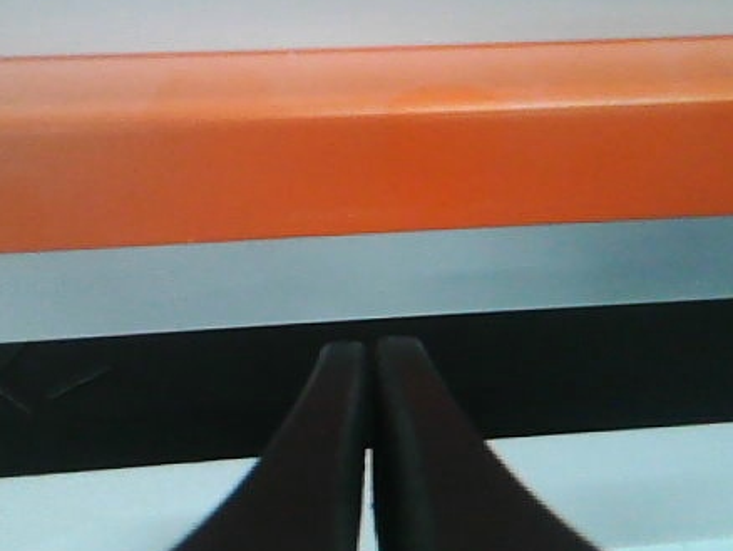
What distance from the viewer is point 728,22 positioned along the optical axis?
14.8cm

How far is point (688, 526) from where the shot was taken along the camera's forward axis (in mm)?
199

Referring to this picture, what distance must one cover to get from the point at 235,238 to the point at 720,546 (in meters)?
0.14

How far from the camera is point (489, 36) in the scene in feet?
0.48

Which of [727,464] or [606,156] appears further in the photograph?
[727,464]

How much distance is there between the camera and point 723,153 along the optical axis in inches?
5.34

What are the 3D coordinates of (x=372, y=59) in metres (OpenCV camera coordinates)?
(0.001, -0.038, 0.141)

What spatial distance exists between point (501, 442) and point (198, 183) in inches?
4.58

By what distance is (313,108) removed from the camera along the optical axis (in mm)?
126

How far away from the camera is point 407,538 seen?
0.08 meters

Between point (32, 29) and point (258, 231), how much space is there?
52 mm

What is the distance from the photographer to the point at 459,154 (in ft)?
0.43

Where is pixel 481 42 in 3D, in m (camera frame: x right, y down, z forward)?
(0.021, -0.042, 0.146)

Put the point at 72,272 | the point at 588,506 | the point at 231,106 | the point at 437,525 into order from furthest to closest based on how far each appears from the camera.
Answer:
the point at 588,506 > the point at 72,272 > the point at 231,106 > the point at 437,525

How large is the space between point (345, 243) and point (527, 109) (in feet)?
0.20

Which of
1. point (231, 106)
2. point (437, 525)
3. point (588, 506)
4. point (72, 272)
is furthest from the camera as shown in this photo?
point (588, 506)

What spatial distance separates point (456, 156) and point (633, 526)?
11.2 cm

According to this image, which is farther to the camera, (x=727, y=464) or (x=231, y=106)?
(x=727, y=464)

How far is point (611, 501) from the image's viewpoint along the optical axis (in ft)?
0.67

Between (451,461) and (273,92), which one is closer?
(451,461)

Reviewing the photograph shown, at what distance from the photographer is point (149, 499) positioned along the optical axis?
7.98 inches

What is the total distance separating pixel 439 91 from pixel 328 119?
1.9 centimetres

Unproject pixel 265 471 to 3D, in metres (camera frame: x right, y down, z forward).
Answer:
(-0.010, 0.019, 0.085)
